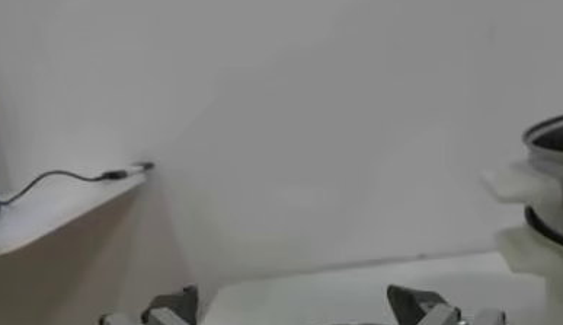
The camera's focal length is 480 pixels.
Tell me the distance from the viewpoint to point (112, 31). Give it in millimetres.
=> About 760 mm.
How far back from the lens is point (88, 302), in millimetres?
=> About 840 mm.
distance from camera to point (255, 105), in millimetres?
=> About 746 mm.
